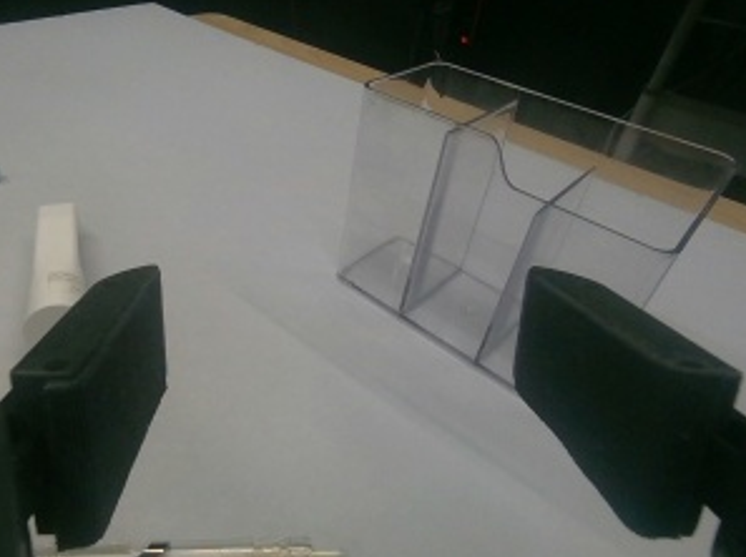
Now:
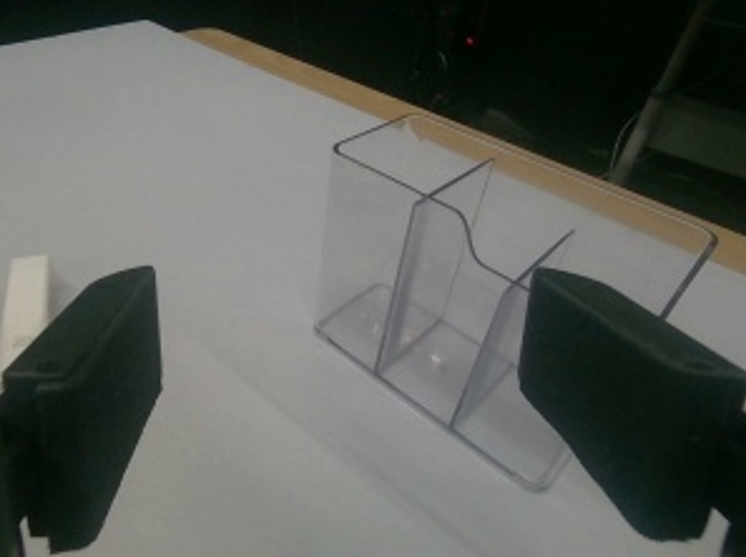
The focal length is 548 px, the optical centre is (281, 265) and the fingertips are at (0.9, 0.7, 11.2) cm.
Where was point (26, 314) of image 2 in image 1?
[57, 256]
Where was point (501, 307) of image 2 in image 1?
[532, 229]
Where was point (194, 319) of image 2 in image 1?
[218, 267]
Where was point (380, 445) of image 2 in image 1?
[407, 379]
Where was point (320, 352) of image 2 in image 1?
[344, 296]
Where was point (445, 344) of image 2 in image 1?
[467, 291]
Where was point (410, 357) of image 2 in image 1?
[433, 301]
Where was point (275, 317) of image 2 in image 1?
[297, 266]
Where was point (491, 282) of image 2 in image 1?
[521, 210]
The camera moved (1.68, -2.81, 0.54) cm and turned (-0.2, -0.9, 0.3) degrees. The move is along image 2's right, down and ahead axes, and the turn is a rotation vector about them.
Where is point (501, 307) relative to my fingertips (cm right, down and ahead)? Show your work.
Same point in image 1: (532, 229)
Lens distortion: small
Corrected for the turn = (532, 229) rotated by (0.2, 0.9, -0.3) degrees = (542, 225)
Shift in y = 225 − 307 = -82 px
Pixels from centre = 225 − 265 = -40 px
Depth = (focal length × move down − pixels from centre × move ahead) ÷ shift = (548 × (-2.81) − (-40) × 0.54) ÷ (-82) = (-1539.88 − (-21.6)) ÷ (-82) = -1518.28 ÷ (-82) = 18.5 cm
Right of the camera = (x − centre x) × depth ÷ focal length = (501 − 281) × 18.5 ÷ 548 = 7.4 cm
Down from the camera = (y − centre y) × depth ÷ focal length = (307 − 265) × 18.5 ÷ 548 = 1.4 cm
Offset = (right, down, depth) − fingertips = (7.4, 1.4, 18.5) − (0.9, 0.7, 11.2) = (6.5, 0.7, 7.3) cm
Would closing now pinch that exact spot? no
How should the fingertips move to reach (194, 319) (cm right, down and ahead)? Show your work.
Same point in image 1: (218, 267)
Lens distortion: small
Corrected for the turn = (218, 267) rotated by (0.2, 0.9, -0.3) degrees = (227, 265)
Shift in y = 265 − 319 = -54 px
Pixels from centre = 265 − 265 = 0 px
Depth = (focal length × move down − pixels from centre × move ahead) ÷ shift = (548 × (-2.81) − 0 × 0.54) ÷ (-54) = (-1539.88 − 0) ÷ (-54) = -1539.88 ÷ (-54) = 28.5 cm
Right of the camera = (x − centre x) × depth ÷ focal length = (194 − 281) × 28.5 ÷ 548 = -4.5 cm
Down from the camera = (y − centre y) × depth ÷ focal length = (319 − 265) × 28.5 ÷ 548 = 2.8 cm
Offset = (right, down, depth) − fingertips = (-4.5, 2.8, 28.5) − (0.9, 0.7, 11.2) = (-5.4, 2.1, 17.3) cm
Would closing now pinch that exact spot? no
